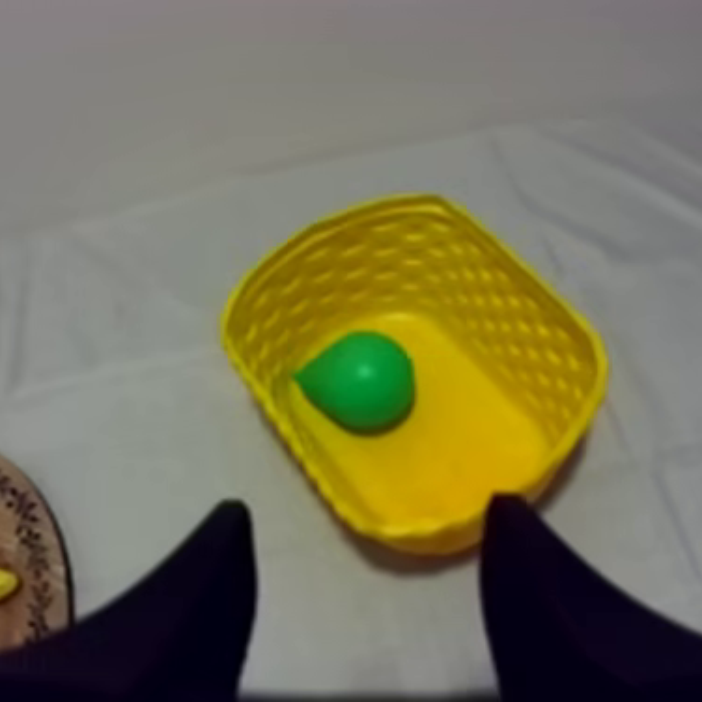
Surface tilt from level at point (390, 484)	1°
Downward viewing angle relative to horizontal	56°
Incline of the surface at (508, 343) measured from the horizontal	76°
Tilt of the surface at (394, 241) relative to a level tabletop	79°
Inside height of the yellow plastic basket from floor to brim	10.0 cm
